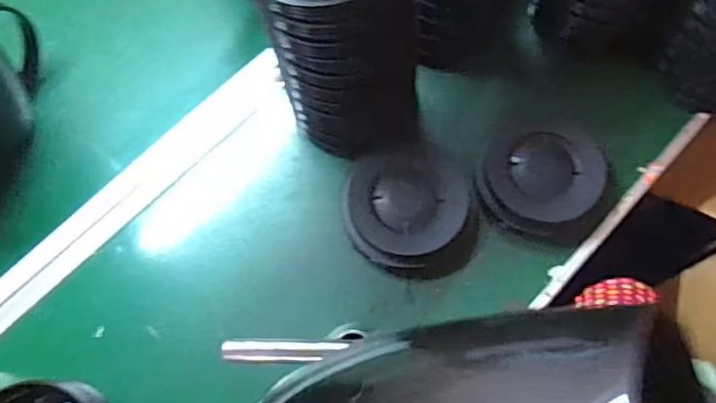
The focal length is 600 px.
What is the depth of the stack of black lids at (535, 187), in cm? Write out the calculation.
Edge pixels: (476, 180), (608, 180)
True size ≈ 12.4 cm
Size in pixels = 608 - 476 = 132 px
Depth = focal length × true size / size in pixels = 600 × 12.4 / 132 = 56.4 cm
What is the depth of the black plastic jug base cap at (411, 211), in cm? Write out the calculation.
Edge pixels: (342, 208), (479, 208)
True size ≈ 12.6 cm
Size in pixels = 479 - 342 = 137 px
Depth = focal length × true size / size in pixels = 600 × 12.6 / 137 = 55.2 cm
